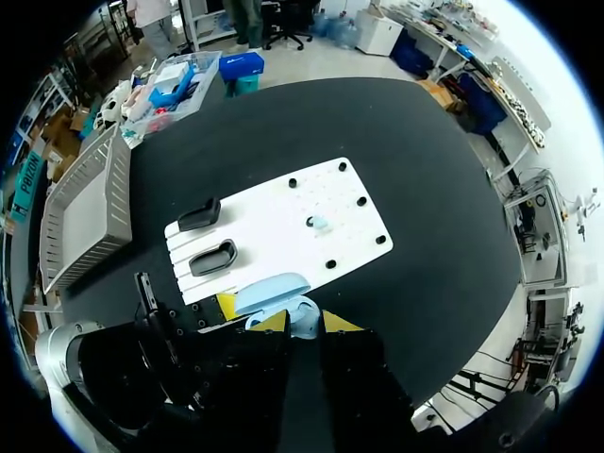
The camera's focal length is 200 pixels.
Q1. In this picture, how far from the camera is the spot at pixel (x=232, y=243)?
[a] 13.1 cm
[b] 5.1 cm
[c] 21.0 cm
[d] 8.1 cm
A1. c

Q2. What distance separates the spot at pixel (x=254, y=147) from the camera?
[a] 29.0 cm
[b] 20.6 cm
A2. a

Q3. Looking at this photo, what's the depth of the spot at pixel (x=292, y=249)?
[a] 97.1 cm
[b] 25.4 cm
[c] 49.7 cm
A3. b

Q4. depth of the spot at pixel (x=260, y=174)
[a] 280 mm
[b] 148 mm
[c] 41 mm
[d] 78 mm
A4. a

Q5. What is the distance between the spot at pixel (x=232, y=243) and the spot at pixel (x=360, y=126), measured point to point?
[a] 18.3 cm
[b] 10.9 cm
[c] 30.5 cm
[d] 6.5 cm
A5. c

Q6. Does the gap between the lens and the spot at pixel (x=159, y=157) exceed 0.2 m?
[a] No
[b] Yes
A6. b

